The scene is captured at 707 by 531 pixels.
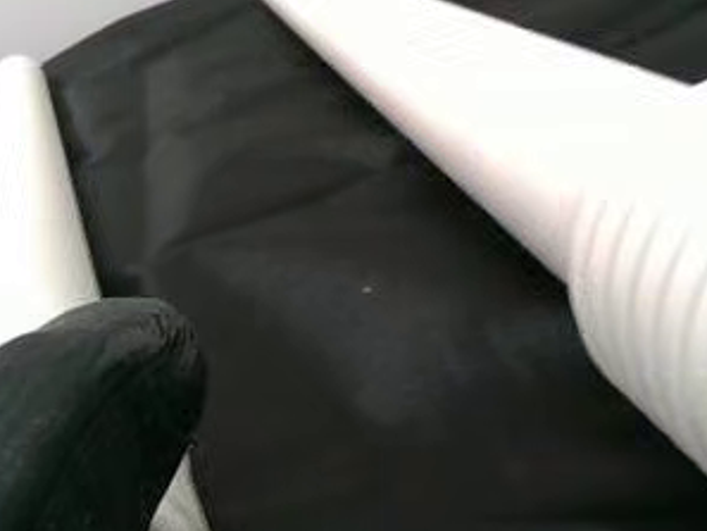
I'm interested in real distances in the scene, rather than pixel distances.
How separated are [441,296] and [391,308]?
1.0 centimetres

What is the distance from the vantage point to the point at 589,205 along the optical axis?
120mm

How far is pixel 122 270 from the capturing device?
0.814 feet

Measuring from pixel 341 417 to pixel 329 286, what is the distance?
0.042 metres

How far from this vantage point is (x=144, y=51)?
0.465m

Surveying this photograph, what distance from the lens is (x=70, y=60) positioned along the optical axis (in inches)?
19.64

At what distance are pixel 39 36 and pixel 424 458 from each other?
40.9 centimetres

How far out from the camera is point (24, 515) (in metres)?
0.065

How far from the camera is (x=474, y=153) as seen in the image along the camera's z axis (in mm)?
165

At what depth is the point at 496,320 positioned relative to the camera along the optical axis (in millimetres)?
173

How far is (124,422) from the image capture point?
0.081m

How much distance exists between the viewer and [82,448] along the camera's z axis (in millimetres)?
72

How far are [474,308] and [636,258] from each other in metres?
0.074

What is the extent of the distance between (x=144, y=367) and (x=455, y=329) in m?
0.096

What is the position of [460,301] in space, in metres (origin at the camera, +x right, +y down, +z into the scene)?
(0.020, 0.007, 0.182)

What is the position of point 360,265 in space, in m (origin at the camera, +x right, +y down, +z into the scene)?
(0.002, 0.000, 0.206)

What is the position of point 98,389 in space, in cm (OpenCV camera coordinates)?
(-2.0, 1.0, 7.7)
